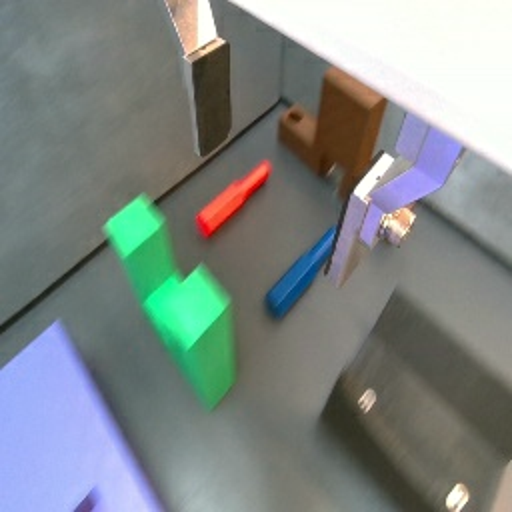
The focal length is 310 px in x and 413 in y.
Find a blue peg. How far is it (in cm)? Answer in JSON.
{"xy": [305, 275], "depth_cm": 30.1}
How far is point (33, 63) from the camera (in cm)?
29.4
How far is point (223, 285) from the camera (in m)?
0.319
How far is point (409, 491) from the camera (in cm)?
20.0
